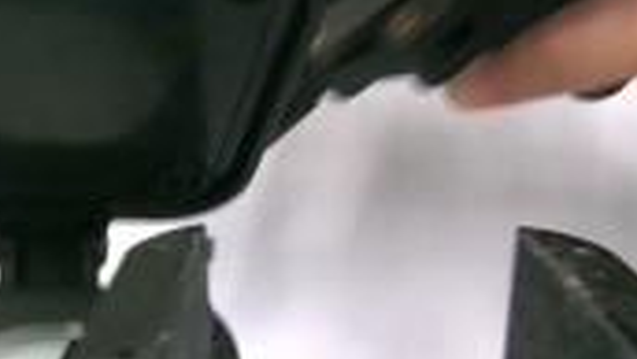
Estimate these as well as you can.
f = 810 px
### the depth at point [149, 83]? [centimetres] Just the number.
12.8

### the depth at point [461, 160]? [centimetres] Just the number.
31.9

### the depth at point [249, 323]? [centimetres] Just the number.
25.5

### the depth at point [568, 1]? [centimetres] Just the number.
19.2

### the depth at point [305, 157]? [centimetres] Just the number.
29.8

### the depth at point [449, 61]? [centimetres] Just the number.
19.1

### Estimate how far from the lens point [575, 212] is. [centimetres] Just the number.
32.4

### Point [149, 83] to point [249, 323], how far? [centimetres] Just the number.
14.2

